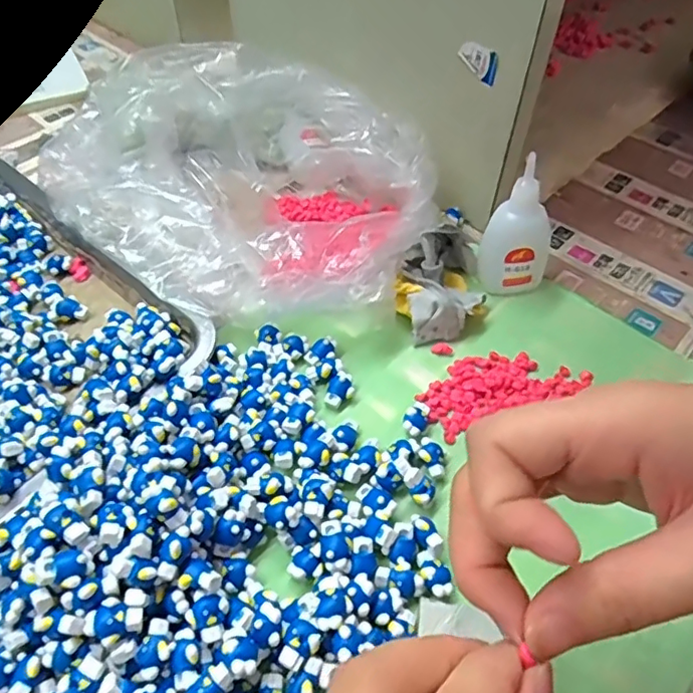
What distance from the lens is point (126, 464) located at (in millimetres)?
275

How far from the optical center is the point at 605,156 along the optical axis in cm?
48.3

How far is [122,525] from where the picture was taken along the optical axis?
0.820ft

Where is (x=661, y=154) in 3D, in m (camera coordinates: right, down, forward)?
(0.268, -0.164, 0.491)

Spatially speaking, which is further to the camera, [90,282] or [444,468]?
[90,282]

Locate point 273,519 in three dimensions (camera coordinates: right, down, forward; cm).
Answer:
(-3.4, 8.2, 27.1)

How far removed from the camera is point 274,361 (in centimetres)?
35.1

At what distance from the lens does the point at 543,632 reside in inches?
6.17

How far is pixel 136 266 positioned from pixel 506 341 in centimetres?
24.1

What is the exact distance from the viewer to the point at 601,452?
0.151 metres

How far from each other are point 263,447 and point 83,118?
256 mm

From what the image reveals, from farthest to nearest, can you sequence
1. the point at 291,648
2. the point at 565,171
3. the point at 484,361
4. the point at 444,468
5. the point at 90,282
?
the point at 565,171 → the point at 90,282 → the point at 484,361 → the point at 444,468 → the point at 291,648

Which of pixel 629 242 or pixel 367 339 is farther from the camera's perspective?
pixel 629 242

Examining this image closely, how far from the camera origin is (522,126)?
38.1cm

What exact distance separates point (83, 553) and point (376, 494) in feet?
0.444

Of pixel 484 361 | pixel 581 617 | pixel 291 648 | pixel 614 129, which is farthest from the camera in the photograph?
pixel 614 129

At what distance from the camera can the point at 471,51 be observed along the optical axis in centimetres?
35.9

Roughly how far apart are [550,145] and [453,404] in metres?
0.275

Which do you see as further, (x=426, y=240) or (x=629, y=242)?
(x=629, y=242)

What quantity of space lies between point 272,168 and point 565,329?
0.843ft

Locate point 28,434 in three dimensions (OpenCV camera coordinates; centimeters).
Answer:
(-16.4, 4.5, 29.8)

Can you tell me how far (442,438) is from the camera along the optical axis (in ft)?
1.058

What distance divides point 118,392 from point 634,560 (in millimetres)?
253
